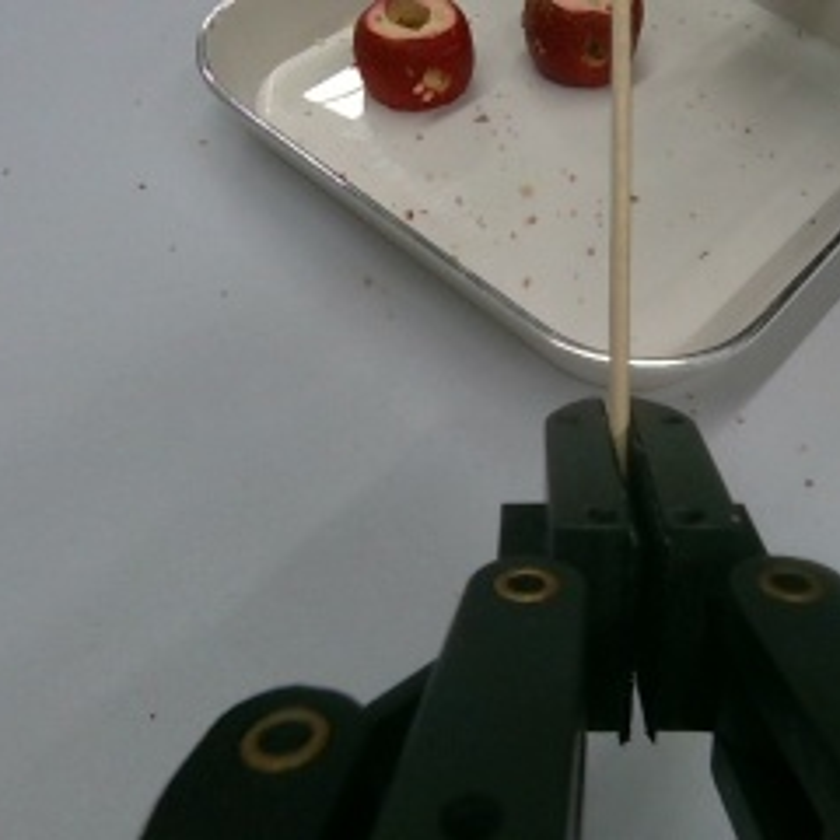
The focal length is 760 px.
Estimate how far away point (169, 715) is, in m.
0.12
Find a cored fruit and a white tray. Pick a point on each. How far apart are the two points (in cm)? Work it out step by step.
Cored fruit: at (414, 40), depth ≈ 17.5 cm
White tray: at (799, 96), depth ≈ 20.0 cm
Difference across the image ≈ 9.8 cm
Depth difference = 20.0 - 17.5 = 2.5 cm
Distance = √(difference across the image² + depth difference²) = √(9.8² + 2.5²) = 10.1 cm
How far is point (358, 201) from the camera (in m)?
0.15
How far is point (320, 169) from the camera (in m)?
0.16
